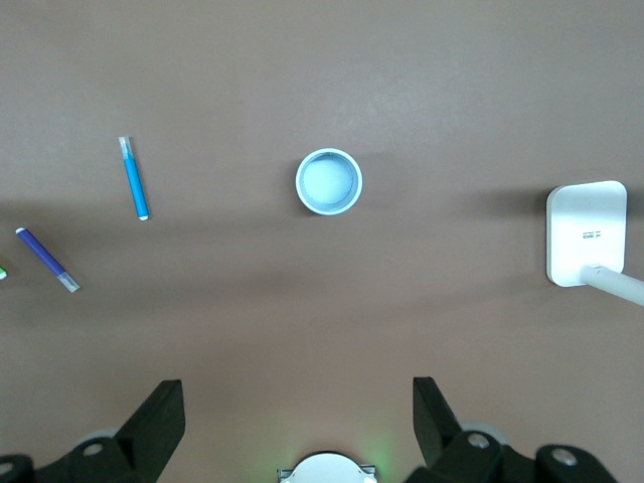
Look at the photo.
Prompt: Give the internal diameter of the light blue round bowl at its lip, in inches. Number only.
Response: 3.2

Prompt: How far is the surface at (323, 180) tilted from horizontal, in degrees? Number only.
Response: 9

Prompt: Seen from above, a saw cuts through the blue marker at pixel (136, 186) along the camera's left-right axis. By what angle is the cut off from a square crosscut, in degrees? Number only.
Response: 13

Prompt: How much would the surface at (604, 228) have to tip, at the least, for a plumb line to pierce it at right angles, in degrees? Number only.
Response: 3

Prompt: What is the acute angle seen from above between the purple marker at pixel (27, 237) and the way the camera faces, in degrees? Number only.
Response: 39

